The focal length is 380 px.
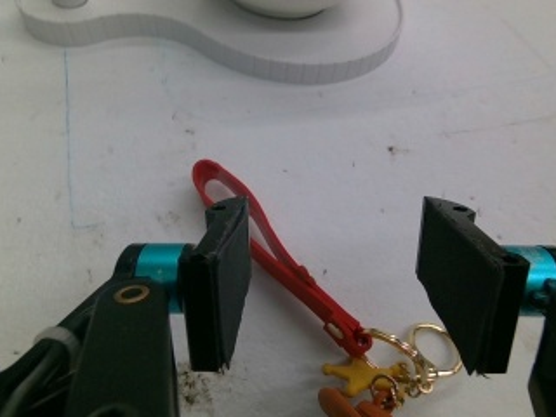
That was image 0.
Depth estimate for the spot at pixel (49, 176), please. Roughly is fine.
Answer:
7 inches
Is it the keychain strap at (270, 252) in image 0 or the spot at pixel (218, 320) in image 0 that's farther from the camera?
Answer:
the keychain strap at (270, 252) in image 0
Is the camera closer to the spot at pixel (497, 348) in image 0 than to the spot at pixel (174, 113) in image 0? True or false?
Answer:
true
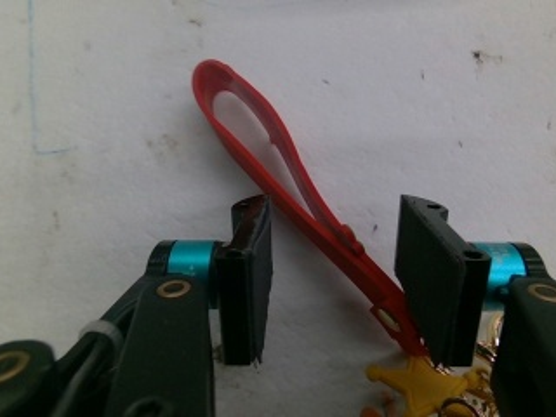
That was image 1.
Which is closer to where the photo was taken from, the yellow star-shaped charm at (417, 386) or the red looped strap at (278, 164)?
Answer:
the yellow star-shaped charm
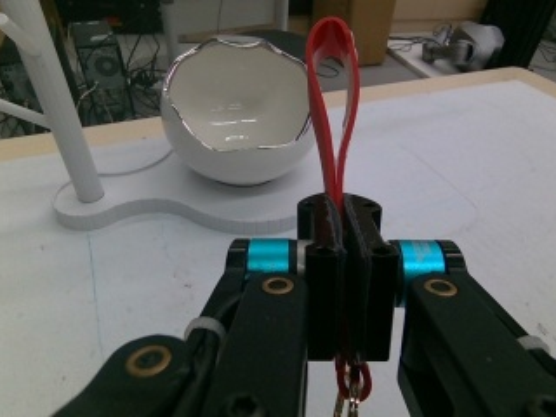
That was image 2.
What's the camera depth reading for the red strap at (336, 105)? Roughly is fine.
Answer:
19 inches
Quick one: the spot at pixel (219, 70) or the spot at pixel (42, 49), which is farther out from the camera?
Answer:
the spot at pixel (219, 70)
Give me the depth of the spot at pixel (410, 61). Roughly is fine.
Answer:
93 inches
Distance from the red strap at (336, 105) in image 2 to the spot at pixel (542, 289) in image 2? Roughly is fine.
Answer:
13 inches
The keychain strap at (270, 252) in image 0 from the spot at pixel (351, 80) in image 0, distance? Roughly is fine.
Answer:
5 inches
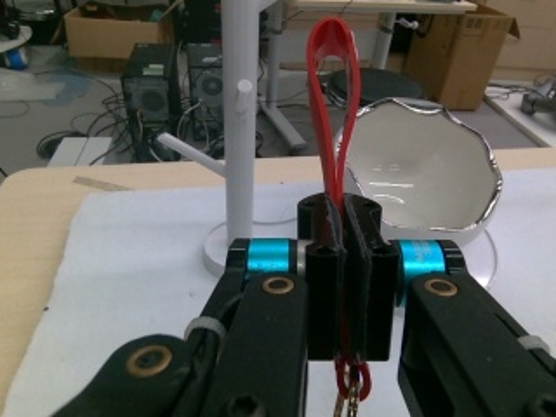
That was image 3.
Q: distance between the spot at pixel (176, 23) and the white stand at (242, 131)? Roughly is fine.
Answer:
100 inches
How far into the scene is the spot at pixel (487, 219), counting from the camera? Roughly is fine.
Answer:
10 inches
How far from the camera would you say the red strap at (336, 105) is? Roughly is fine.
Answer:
46 inches
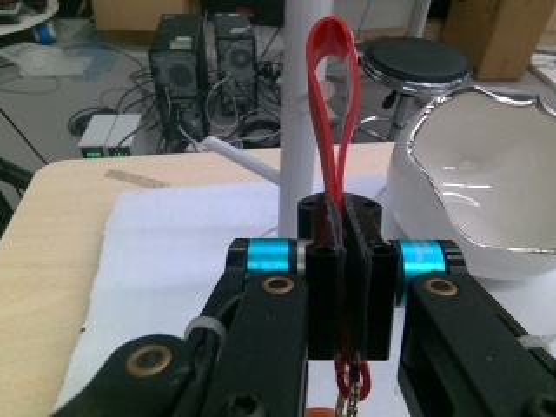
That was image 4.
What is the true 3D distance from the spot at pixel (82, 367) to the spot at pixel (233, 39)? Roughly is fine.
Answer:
58 inches
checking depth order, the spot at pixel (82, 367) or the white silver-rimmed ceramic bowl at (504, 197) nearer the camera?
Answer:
the spot at pixel (82, 367)
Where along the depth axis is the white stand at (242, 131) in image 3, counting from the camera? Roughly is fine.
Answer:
9 inches
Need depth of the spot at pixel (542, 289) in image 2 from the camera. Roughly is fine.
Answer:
11 inches
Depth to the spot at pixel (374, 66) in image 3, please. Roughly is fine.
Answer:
79 inches
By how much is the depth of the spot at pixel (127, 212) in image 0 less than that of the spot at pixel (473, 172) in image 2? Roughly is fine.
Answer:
9 inches
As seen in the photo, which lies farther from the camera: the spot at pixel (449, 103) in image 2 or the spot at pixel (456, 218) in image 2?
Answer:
the spot at pixel (449, 103) in image 2
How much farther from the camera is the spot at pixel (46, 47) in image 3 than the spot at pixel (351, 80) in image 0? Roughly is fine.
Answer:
92 inches
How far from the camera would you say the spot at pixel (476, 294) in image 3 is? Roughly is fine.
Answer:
3 inches
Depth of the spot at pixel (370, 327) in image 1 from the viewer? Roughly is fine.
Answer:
4 inches
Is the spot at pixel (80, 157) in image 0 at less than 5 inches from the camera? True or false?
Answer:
false
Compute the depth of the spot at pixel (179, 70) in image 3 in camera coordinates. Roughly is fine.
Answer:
66 inches
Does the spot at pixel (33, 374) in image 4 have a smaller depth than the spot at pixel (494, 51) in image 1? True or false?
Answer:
false
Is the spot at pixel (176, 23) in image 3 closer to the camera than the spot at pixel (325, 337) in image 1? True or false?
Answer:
false
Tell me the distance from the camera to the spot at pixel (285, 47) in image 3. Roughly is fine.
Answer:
73 inches
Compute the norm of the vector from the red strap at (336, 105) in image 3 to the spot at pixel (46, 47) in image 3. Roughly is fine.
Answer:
93 inches
